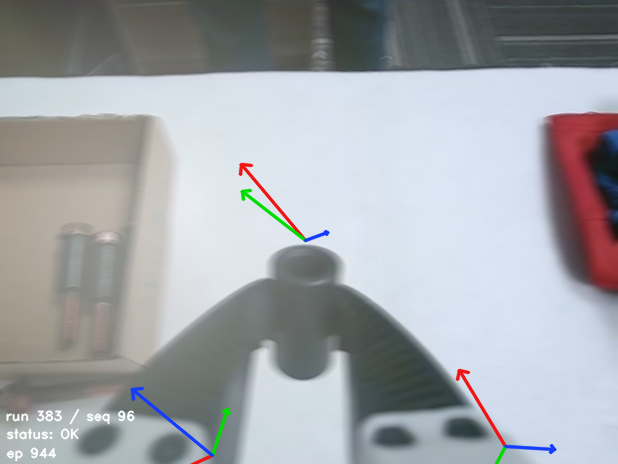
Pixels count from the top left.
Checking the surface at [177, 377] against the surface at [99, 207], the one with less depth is the surface at [177, 377].
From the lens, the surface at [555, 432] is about 26.0 cm away.
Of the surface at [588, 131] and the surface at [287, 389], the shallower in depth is the surface at [287, 389].
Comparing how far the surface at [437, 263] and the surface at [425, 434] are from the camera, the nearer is the surface at [425, 434].
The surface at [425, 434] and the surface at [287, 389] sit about 20.0 cm from each other.
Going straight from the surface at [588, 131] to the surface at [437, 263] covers 16.8 cm.
